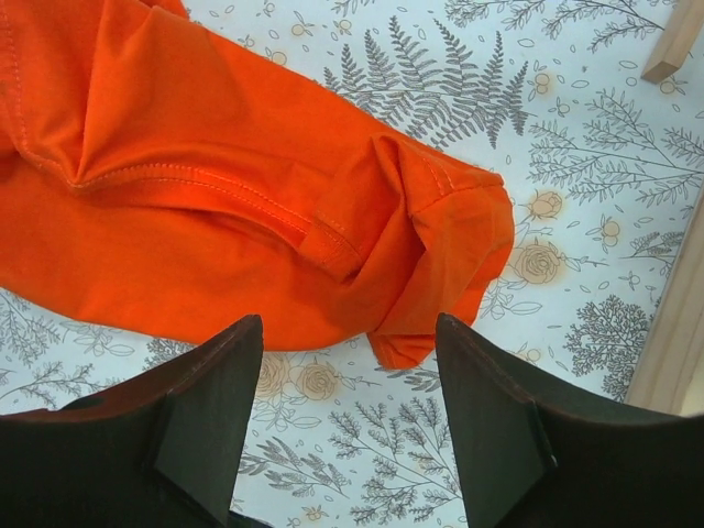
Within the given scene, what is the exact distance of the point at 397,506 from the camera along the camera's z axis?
0.303m

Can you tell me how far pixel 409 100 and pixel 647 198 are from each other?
0.169 metres

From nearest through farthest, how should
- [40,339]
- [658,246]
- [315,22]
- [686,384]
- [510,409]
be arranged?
[510,409], [686,384], [658,246], [315,22], [40,339]

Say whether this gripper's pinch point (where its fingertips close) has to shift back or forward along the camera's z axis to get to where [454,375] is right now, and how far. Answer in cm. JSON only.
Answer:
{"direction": "back", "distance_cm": 2.5}

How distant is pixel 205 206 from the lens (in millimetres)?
266

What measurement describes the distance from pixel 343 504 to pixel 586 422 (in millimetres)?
295

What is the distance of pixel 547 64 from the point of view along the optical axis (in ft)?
0.936

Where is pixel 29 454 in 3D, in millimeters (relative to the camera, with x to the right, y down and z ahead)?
(-36, 21, 47)

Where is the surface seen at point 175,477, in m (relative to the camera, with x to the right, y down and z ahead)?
(-0.032, 0.038, 0.077)

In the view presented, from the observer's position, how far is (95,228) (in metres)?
0.273

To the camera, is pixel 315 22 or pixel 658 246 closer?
pixel 658 246

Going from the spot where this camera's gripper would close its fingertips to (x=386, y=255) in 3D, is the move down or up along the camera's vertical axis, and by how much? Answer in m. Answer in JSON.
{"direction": "up", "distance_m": 0.026}

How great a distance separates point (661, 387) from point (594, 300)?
6.3cm

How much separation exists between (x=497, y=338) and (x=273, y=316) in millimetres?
152

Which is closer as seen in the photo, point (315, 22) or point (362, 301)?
point (362, 301)

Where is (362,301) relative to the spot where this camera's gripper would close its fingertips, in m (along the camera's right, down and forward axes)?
(0.007, 0.000, 0.099)

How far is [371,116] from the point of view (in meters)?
0.291

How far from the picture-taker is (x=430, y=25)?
293 millimetres

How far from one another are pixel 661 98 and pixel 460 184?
6.90 inches

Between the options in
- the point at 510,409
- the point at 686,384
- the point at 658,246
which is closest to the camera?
the point at 510,409

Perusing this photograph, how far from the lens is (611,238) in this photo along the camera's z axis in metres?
0.283

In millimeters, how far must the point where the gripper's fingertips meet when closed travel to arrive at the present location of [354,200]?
91

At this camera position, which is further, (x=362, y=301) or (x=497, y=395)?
(x=362, y=301)

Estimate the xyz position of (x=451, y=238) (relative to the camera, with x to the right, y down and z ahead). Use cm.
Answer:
(5.0, -1.5, 21.6)

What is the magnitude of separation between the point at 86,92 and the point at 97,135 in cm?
2.6

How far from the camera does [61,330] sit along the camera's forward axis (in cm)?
33.0

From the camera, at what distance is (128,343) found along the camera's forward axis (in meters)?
0.324
